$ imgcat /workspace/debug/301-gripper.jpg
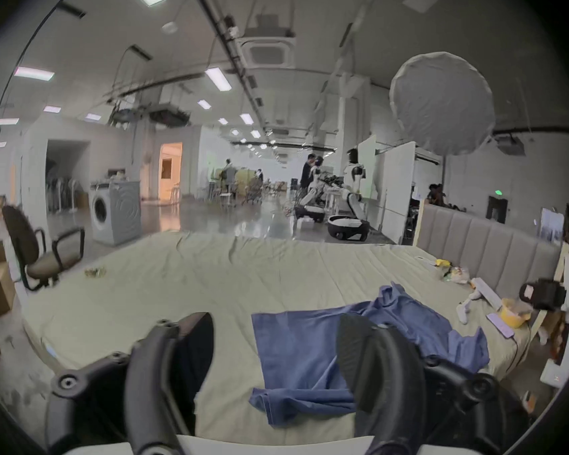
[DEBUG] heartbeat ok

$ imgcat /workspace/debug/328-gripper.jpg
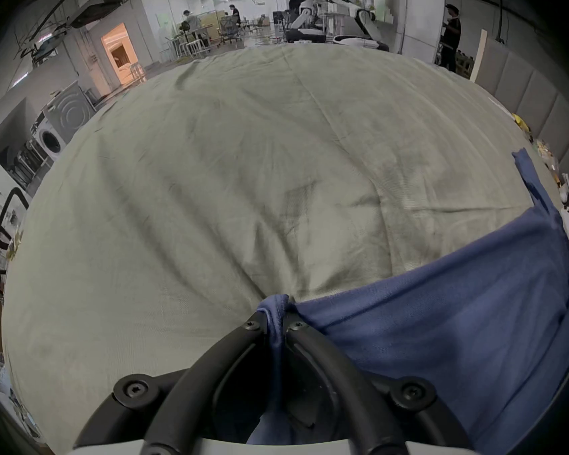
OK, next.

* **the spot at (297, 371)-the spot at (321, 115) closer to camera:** spot at (297, 371)
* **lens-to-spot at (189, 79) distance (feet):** 1.0
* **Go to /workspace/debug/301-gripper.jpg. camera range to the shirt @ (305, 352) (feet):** 1.2
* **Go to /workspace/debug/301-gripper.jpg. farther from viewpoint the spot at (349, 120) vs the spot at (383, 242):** spot at (349, 120)
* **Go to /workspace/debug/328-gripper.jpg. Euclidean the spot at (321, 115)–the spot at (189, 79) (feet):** 1.1
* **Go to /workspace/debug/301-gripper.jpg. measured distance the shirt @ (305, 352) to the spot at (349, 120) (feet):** 22.5
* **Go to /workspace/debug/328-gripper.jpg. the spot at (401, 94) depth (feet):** 0.7
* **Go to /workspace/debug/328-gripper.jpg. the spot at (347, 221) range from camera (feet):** 0.4
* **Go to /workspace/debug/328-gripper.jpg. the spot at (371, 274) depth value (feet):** 0.3
